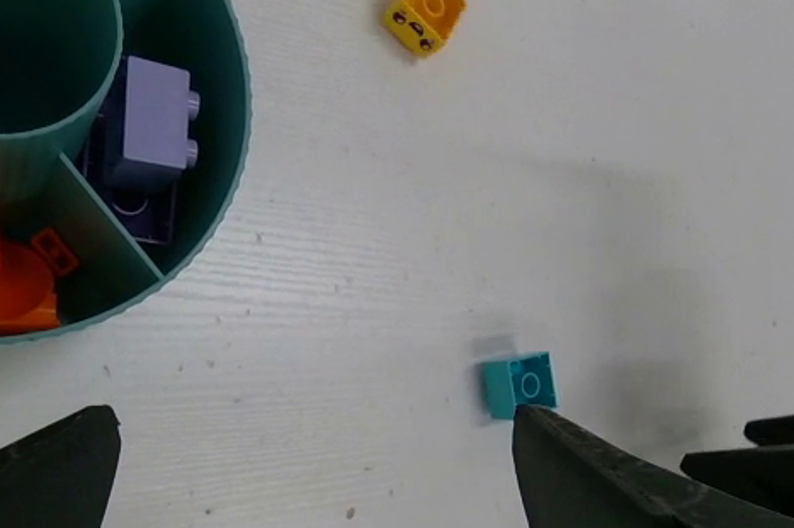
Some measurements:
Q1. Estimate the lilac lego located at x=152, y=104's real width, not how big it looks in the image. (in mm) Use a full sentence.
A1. The estimated width of the lilac lego located at x=152, y=104 is 25 mm.

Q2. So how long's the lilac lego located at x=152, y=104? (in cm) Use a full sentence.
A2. The longest measurement of the lilac lego located at x=152, y=104 is around 4.0 cm.

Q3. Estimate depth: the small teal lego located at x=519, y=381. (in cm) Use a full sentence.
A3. The small teal lego located at x=519, y=381 is at a depth of 34.9 cm.

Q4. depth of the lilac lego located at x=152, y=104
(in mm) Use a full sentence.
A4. The depth of the lilac lego located at x=152, y=104 is 200 mm.

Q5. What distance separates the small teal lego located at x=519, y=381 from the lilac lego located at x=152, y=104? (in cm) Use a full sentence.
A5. The small teal lego located at x=519, y=381 and the lilac lego located at x=152, y=104 are 23.1 cm apart.

